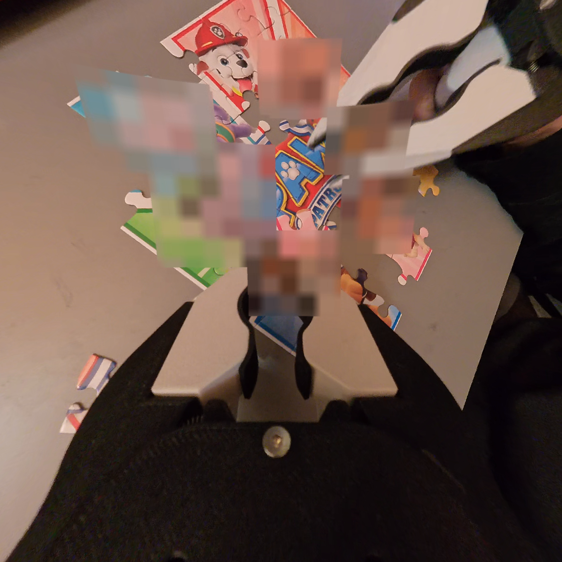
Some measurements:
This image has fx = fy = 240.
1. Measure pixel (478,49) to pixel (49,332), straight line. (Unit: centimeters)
About 27.4 cm, straight-line.
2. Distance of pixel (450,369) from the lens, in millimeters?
I'd say 209 mm.
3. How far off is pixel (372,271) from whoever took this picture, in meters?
It's about 0.195 m away.
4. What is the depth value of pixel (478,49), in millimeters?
It's about 130 mm away.
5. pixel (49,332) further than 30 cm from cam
No.
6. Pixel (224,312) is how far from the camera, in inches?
I'd say 3.6 in.
